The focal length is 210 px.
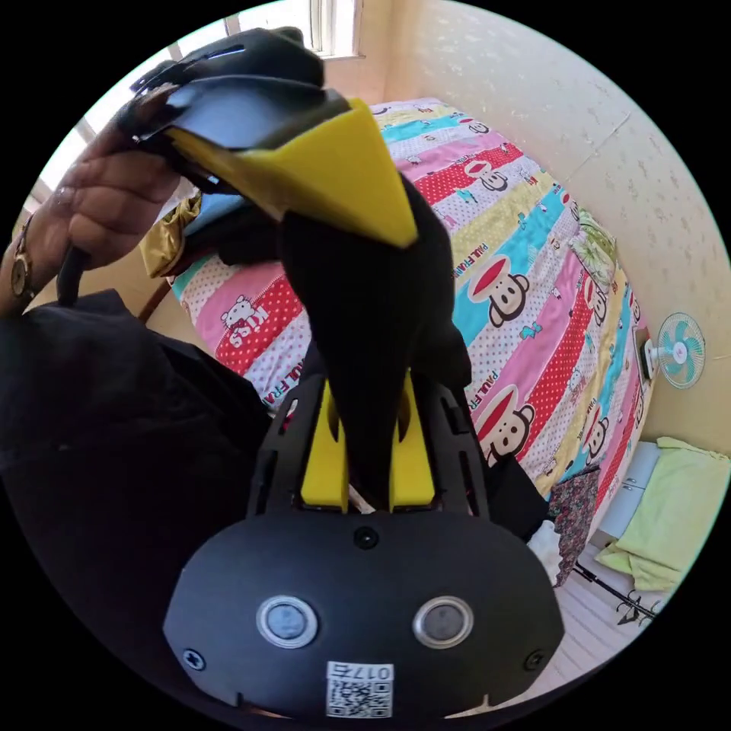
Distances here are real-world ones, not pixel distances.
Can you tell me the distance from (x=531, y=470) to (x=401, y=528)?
61.7 cm

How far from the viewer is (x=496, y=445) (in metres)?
0.424

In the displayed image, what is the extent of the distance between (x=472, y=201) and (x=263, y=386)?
77.6 cm

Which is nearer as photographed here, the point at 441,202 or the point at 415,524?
the point at 415,524

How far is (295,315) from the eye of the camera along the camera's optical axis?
0.429 meters

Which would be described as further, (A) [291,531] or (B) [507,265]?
(B) [507,265]

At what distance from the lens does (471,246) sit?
1.516 feet

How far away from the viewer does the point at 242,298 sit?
438mm

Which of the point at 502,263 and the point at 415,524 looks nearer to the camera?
the point at 415,524

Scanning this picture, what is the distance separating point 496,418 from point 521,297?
0.329m

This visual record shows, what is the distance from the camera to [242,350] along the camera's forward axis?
42.1 centimetres

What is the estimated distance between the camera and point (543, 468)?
0.427 metres

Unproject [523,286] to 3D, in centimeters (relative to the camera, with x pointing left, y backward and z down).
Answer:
(-43.9, -46.1, -23.3)

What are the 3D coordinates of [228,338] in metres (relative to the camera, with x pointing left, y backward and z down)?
(0.306, -0.426, -0.076)

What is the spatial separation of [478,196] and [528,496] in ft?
2.872

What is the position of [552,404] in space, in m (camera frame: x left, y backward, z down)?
(-0.510, -0.437, 0.088)

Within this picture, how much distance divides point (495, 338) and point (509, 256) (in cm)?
26.0

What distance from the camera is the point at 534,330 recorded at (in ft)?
1.482

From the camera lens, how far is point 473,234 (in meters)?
0.465

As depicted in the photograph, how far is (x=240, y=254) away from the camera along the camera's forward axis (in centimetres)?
41.5

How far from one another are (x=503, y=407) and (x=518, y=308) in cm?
26.4
